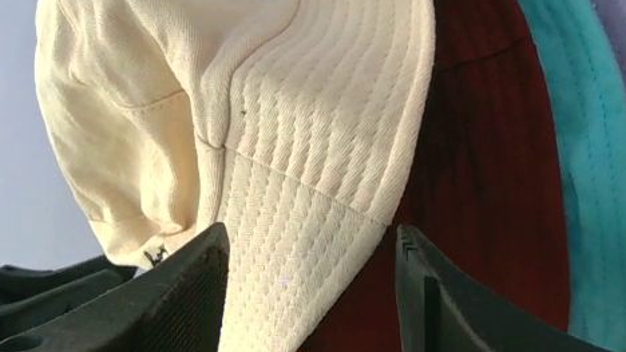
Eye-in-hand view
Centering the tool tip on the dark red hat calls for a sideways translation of 0.052 metres right.
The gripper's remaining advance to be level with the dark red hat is 0.027 metres.
